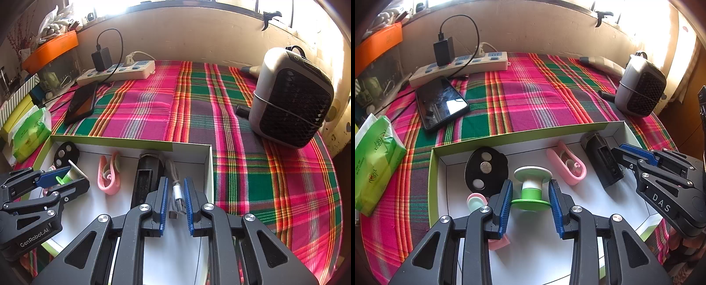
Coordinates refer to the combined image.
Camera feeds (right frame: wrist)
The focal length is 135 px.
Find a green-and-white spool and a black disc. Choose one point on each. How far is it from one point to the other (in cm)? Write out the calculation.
Green-and-white spool: at (531, 186), depth ≈ 10.6 cm
Black disc: at (487, 168), depth ≈ 11.0 cm
Difference across the image ≈ 4.0 cm
Depth difference = 11.0 - 10.6 = 0.4 cm
Distance = √(difference across the image² + depth difference²) = √(4.0² + 0.4²) = 4.0 cm
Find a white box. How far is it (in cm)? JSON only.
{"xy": [607, 126], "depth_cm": 15.7}
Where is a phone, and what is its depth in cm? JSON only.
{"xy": [442, 103], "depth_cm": 17.2}
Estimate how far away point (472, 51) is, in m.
0.320
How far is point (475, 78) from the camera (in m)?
0.230
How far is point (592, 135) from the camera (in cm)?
15.2
